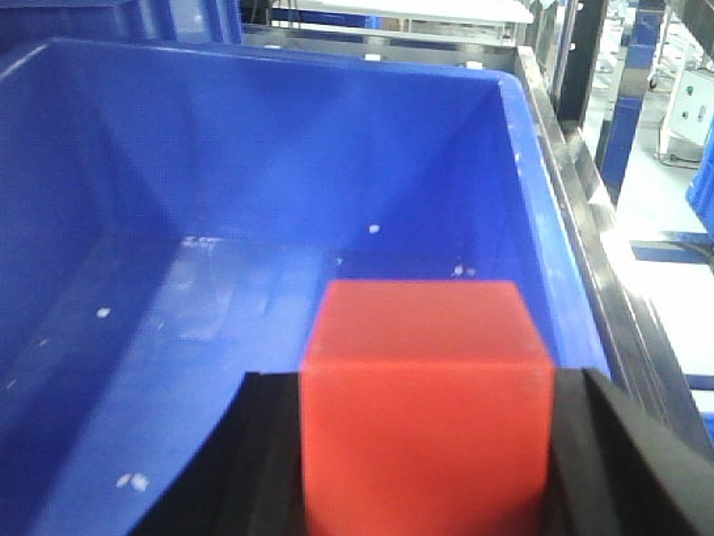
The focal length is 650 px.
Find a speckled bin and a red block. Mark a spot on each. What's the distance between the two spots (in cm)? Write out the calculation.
Speckled bin: at (172, 182), depth ≈ 53.4 cm
Red block: at (422, 405), depth ≈ 8.4 cm
Difference across the image ≈ 21.3 cm
Depth difference = 53.4 - 8.4 = 45.0 cm
Distance = √(difference across the image² + depth difference²) = √(21.3² + 45.0²) = 49.8 cm
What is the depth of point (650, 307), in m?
0.51
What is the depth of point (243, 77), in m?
0.48
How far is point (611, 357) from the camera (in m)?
0.46
